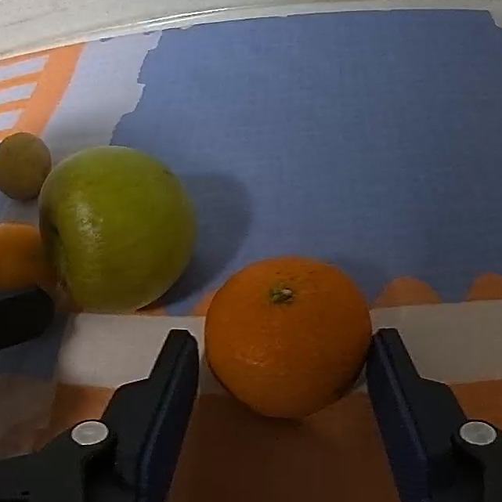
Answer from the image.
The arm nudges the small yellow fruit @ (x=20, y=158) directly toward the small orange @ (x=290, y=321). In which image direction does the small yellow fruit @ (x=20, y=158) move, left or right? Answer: right
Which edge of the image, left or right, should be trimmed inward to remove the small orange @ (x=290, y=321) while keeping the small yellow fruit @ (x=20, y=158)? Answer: right
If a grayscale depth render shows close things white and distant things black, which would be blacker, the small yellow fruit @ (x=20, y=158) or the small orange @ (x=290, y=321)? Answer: the small yellow fruit
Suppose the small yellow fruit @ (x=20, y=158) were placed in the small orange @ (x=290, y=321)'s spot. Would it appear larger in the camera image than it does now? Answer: yes
